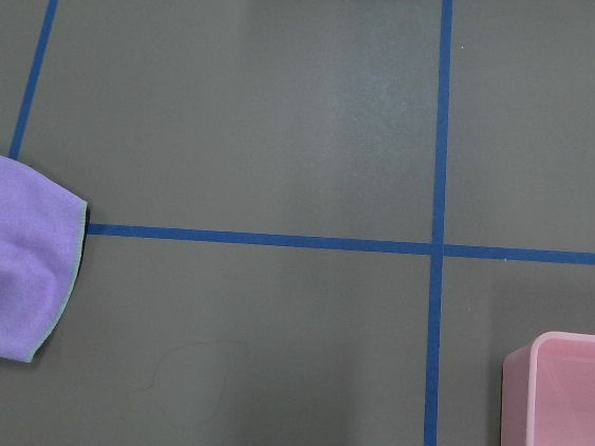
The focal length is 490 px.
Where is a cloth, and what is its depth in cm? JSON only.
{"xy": [43, 217], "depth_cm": 43.0}
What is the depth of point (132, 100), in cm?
47.0
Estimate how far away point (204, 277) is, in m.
0.428
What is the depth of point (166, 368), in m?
0.413
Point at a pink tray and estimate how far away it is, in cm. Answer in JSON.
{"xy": [588, 439], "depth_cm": 37.7}
